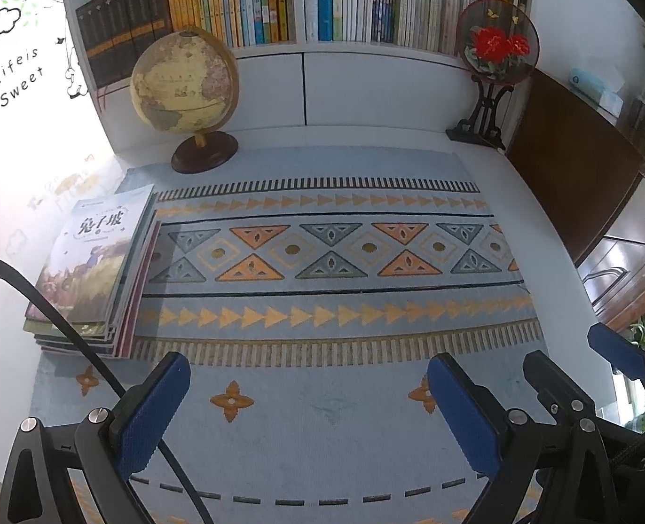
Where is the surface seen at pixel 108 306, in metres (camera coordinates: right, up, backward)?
(-0.228, -0.046, -0.246)

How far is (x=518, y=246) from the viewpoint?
38.4 centimetres

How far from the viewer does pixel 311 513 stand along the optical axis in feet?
0.61

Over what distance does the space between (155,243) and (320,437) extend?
0.34 meters

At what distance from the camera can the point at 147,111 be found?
1.135 ft

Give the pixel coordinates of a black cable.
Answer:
(74, 334)

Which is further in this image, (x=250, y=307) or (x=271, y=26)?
(x=271, y=26)

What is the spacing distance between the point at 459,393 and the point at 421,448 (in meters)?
0.20

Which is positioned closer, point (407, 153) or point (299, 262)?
point (299, 262)

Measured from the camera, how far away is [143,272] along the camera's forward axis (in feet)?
1.11

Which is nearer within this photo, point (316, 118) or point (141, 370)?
point (141, 370)

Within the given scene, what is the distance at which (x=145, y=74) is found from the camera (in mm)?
300

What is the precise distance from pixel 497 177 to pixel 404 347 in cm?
42.3

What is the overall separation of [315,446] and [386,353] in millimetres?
119

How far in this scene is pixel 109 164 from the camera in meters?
0.53

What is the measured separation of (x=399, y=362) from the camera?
0.28m

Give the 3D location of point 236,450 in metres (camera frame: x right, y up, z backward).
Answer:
(-0.080, -0.178, -0.223)

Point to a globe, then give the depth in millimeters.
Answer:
(185,85), 327 millimeters

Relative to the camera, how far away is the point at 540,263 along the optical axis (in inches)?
14.31

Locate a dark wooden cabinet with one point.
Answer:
(592, 184)
